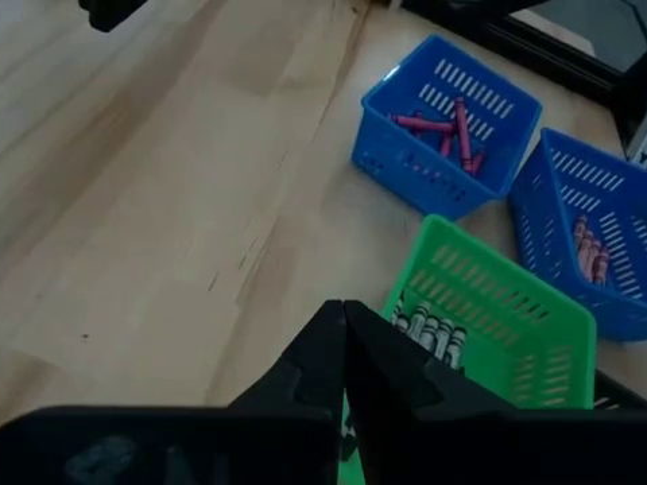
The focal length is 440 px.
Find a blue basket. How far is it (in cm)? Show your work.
Location: (631, 233)
Edge pixels: (548, 129), (643, 339)
Size in the image = √((643 − 548)² + (339 − 129)²) = 230 px
True size ≈ 16.8 cm
Depth = focal length × true size / size in the image = 440 × 16.8 / 230 = 32.1 cm
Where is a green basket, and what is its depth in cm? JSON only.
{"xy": [529, 354], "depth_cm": 26.4}
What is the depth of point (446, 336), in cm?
26.4
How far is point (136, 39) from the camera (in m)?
0.340
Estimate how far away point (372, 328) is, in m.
0.088
